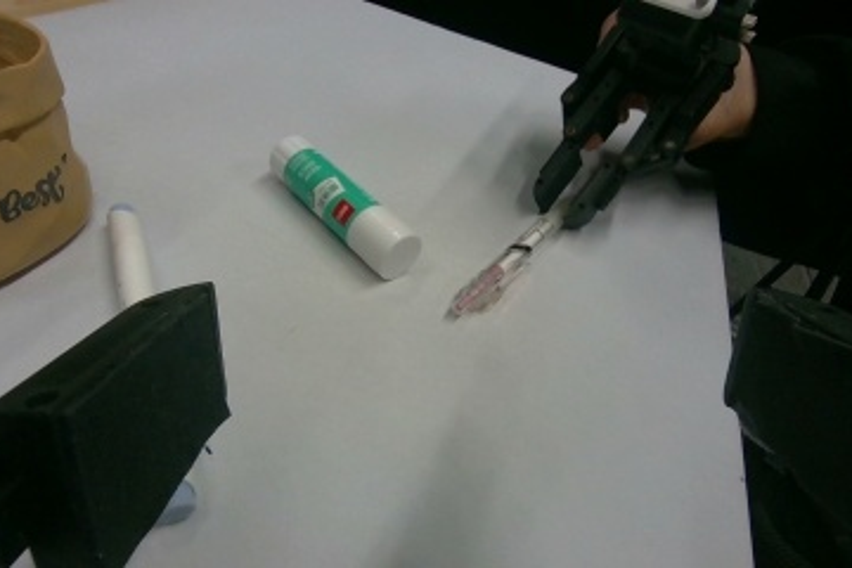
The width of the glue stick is 2.4 centimetres.
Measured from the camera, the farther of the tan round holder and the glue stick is the glue stick.
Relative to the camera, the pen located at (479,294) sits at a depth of 24.5 centimetres.
